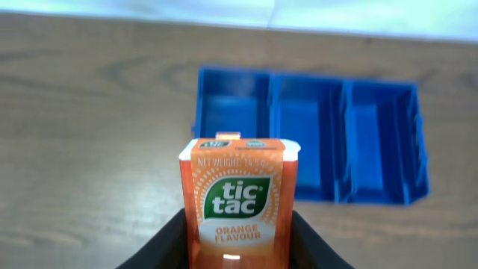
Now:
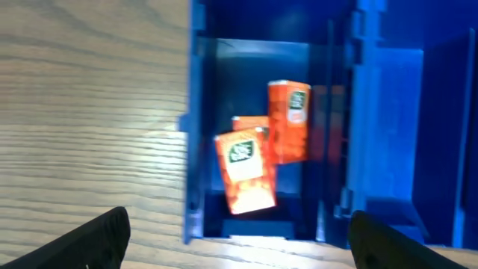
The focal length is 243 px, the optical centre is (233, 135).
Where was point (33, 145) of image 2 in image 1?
[94, 152]
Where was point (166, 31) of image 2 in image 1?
[179, 90]
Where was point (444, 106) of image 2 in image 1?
[325, 129]
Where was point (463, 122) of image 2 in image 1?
[331, 135]
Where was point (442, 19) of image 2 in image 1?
[312, 87]
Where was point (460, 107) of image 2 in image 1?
[330, 128]
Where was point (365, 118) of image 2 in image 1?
[274, 126]
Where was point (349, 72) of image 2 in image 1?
[267, 108]
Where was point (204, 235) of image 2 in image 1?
hidden
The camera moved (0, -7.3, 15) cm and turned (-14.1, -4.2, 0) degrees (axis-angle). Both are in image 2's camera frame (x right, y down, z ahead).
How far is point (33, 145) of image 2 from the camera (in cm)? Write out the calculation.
Same point in image 1: (94, 152)
Lens distortion: small
Corrected for the turn = (94, 152) rotated by (14.1, 4.2, 0) degrees = (115, 92)
Disparity in x = 115 − 33 = 82 px
Pixels from centre = 115 − 233 = -118 px
Depth = (focal length × move right − pixels from centre × move ahead) ÷ disparity = (243 × 0 − (-118) × 15) ÷ 82 = (0 − (-1770)) ÷ 82 = 1770 ÷ 82 = 21.6 cm
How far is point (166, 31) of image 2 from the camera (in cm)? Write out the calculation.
Same point in image 1: (179, 90)
Lens distortion: small
Corrected for the turn = (179, 90) rotated by (14.1, 4.2, 0) degrees = (194, 25)
Disparity in x = 194 − 166 = 28 px
Pixels from centre = 194 − 233 = -39 px
Depth = (focal length × move right − pixels from centre × move ahead) ÷ disparity = (243 × 0 − (-39) × 15) ÷ 28 = (0 − (-585)) ÷ 28 = 585 ÷ 28 = 20.9 cm
